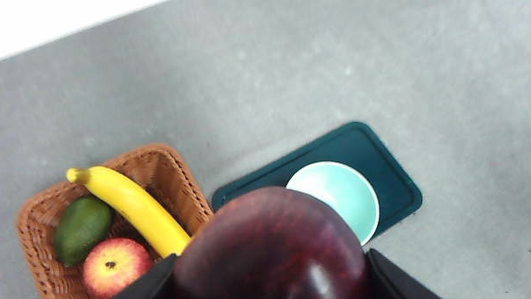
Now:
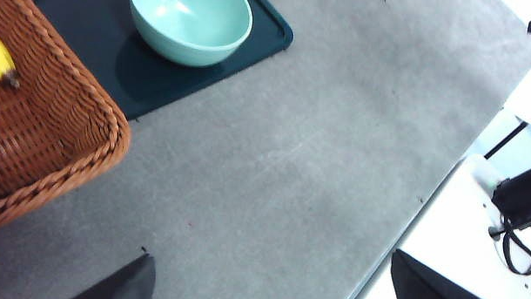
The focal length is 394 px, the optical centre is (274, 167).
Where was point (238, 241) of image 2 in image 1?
out of view
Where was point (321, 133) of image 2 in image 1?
out of view
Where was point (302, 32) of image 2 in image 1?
[433, 191]
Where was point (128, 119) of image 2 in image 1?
hidden
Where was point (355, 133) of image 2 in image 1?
out of view
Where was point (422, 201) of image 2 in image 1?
out of view
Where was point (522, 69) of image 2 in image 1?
out of view
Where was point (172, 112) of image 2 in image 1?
hidden
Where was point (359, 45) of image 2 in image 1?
[496, 197]
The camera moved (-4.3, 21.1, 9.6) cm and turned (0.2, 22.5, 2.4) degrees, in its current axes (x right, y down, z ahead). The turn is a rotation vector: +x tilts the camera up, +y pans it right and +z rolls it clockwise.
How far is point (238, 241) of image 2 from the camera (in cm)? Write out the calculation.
Same point in image 1: out of view, so can't triangulate
Depth ≈ 35.5 cm
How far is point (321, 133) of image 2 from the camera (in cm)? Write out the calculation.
Same point in image 1: out of view, so can't triangulate
Depth ≈ 45.6 cm
